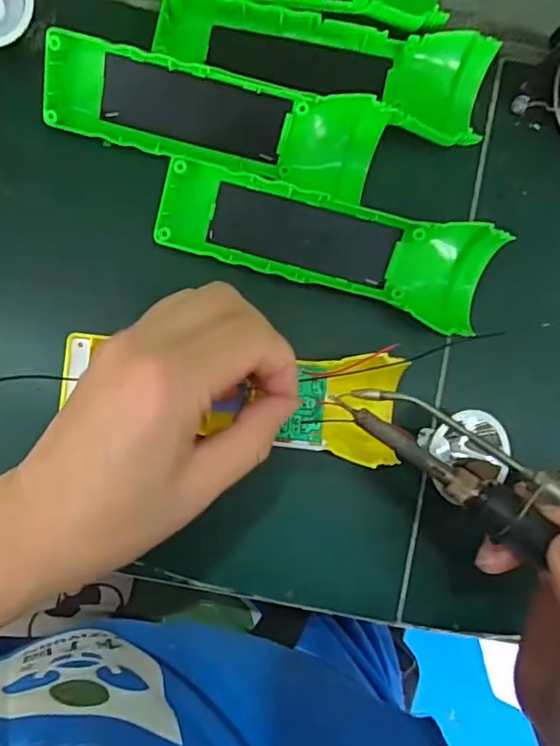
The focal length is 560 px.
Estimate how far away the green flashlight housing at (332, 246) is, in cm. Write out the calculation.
Opposite edges: (159, 206), (479, 282)
Actual span ≈ 15.9 cm
Span in the image = √((479 − 159)² + (282 − 206)²) = 329 px
Depth = focal length × actual span / span in the image = 560 × 15.9 / 329 = 27.1 cm
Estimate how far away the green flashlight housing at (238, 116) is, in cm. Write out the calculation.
Opposite edges: (43, 72), (375, 152)
Actual span ≈ 16.4 cm
Span in the image = √((375 − 43)² + (152 − 72)²) = 342 px
Depth = focal length × actual span / span in the image = 560 × 16.4 / 342 = 26.9 cm
